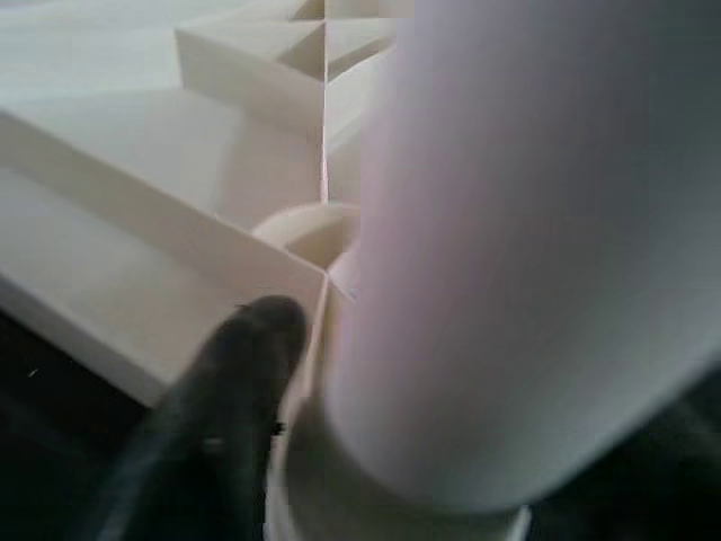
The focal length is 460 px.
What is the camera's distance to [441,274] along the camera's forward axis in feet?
0.20

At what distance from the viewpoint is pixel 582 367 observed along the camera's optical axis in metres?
0.07

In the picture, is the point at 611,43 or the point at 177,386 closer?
the point at 611,43

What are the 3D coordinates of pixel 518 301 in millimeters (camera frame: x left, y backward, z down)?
(-22, -62, 5)

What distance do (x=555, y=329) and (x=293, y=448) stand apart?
46 millimetres

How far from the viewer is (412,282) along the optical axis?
0.223 feet

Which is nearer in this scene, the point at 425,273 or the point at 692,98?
the point at 692,98

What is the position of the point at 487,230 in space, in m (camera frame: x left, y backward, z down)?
(-0.016, -0.057, -0.004)

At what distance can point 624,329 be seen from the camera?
0.07 meters

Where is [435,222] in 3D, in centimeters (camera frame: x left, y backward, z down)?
(-1.0, -6.0, -0.6)

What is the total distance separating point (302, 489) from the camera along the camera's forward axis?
7.2 centimetres

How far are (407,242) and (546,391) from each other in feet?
0.10

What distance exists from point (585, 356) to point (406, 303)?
2.8cm

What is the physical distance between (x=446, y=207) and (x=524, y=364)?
0.03 metres

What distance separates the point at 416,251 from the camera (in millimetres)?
65

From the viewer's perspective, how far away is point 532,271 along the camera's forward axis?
0.06 metres

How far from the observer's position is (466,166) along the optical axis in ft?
0.19

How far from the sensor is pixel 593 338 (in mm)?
67
